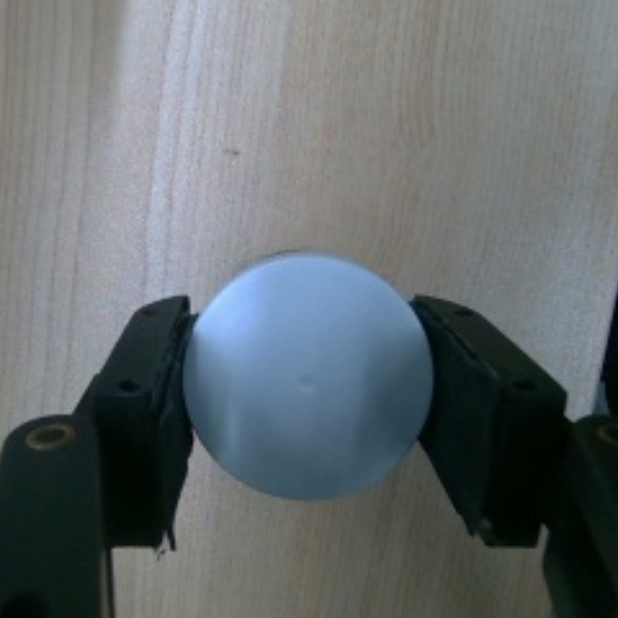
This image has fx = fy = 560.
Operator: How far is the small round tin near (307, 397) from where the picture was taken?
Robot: About 0.086m.
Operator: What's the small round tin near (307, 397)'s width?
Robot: About 0.039m.
